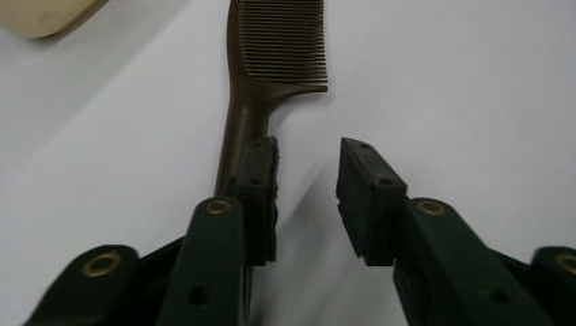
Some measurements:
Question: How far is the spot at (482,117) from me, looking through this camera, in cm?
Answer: 13.2cm

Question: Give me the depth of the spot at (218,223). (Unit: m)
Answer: 0.066m

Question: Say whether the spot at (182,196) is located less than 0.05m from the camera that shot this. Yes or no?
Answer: No

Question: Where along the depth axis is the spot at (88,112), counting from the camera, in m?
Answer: 0.154m

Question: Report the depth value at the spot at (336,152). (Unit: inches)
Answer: 5.3in

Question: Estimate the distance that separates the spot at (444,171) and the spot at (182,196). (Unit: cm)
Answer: 11.5cm

